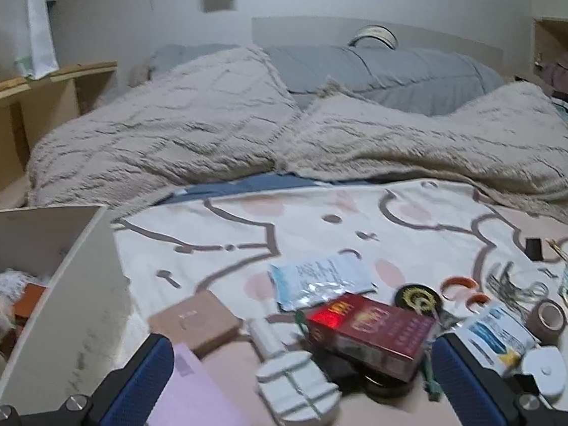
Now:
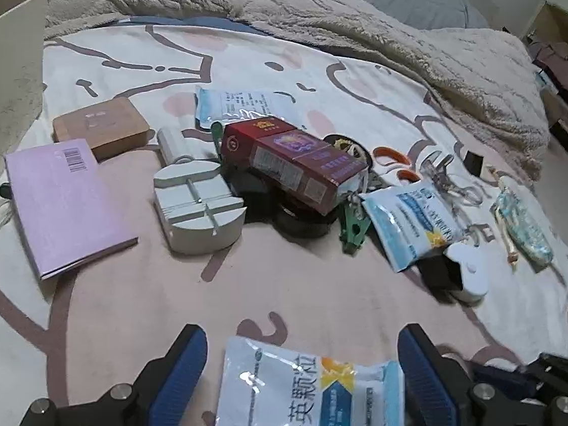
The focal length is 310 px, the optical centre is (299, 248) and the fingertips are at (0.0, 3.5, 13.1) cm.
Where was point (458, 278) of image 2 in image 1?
[533, 387]
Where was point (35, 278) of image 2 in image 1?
out of view
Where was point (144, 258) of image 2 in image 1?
out of view
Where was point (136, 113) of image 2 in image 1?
[222, 307]
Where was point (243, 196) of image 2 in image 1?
[336, 381]
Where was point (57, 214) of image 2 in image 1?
[180, 417]
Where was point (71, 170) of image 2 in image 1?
[181, 376]
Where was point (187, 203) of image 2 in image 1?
[290, 395]
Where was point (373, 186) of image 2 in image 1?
[446, 325]
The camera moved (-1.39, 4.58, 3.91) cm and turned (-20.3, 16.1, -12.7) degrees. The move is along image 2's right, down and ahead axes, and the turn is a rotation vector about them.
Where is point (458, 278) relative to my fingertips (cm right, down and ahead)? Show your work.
Match in image 1: (533, 387)
Lens distortion: too large to triangulate
Estimated depth ≈ 20.4 cm
Right of the camera ≈ 11.5 cm
Down from the camera ≈ 2.2 cm
Offset = (right, down, depth) − fingertips = (11.5, 2.2, 20.4) − (0.0, 3.5, 13.1) = (11.5, -1.3, 7.3) cm
Between the fingers? no
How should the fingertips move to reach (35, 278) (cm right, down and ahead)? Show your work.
Match in image 1: out of view, so can't triangulate
Estimated depth ≈ 12.2 cm
Right of the camera ≈ -14.3 cm
Down from the camera ≈ 1.6 cm
Offset = (right, down, depth) − fingertips = (-14.3, 1.6, 12.2) − (0.0, 3.5, 13.1) = (-14.3, -1.9, -0.9) cm
Between the fingers? no
